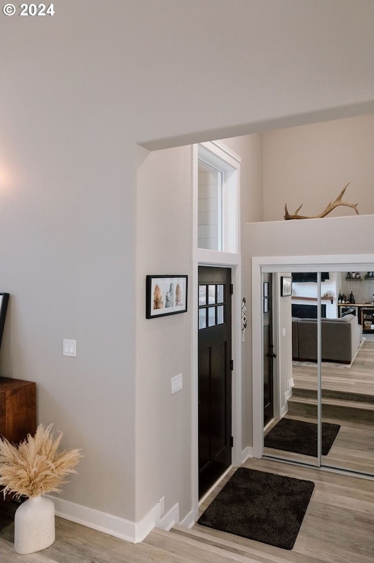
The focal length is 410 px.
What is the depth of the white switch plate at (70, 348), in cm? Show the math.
Edges: (69, 339), (69, 357)
Actual size ≈ 11.3 cm
Size in pixels = 357 − 339 = 18 px
Depth = focal length × actual size ÷ size in pixels = 410 × 11.3 ÷ 18 = 257.4 cm
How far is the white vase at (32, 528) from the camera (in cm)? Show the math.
Edges: (34, 497), (34, 552)
Actual size ≈ 29.3 cm
Size in pixels = 552 − 497 = 55 px
Depth = focal length × actual size ÷ size in pixels = 410 × 29.3 ÷ 55 = 218.4 cm
